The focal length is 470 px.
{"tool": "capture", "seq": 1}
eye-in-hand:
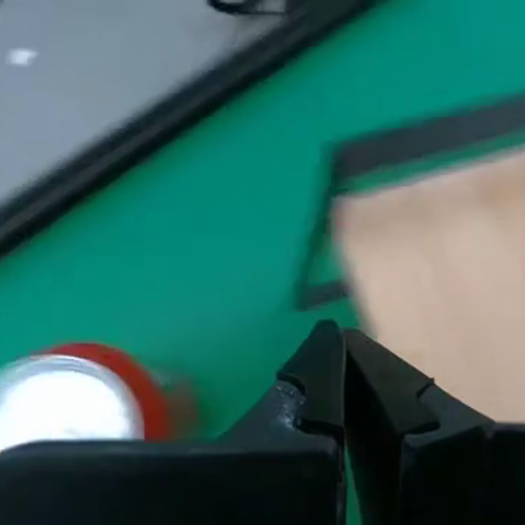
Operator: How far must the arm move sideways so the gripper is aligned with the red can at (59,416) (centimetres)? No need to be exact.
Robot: 8 left
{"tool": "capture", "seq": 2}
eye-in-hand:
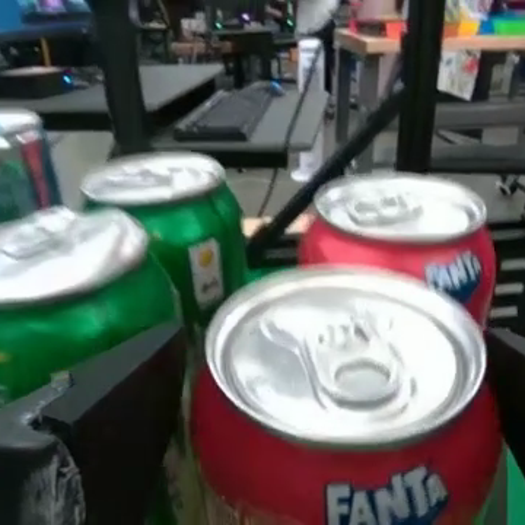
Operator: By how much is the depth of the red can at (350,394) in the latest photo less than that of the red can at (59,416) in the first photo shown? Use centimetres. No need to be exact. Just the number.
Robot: 6
